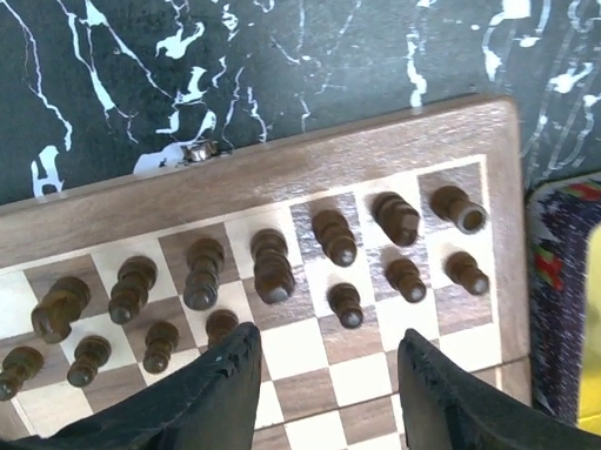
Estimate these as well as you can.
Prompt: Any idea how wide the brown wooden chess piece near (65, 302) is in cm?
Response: 1.5 cm

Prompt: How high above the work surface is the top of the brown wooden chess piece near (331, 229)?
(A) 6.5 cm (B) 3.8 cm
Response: (A) 6.5 cm

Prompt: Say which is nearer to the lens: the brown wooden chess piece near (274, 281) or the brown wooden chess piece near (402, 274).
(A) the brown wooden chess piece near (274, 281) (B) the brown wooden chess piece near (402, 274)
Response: (A) the brown wooden chess piece near (274, 281)

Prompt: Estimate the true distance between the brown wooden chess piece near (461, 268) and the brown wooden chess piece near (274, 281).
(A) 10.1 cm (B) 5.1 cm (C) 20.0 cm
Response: (A) 10.1 cm

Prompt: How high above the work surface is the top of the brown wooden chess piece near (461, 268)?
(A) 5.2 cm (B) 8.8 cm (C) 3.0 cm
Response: (A) 5.2 cm

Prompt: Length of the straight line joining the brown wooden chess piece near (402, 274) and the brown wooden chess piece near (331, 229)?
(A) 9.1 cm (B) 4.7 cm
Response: (B) 4.7 cm

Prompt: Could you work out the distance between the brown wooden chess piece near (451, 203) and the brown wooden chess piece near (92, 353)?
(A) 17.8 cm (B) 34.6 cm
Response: (A) 17.8 cm

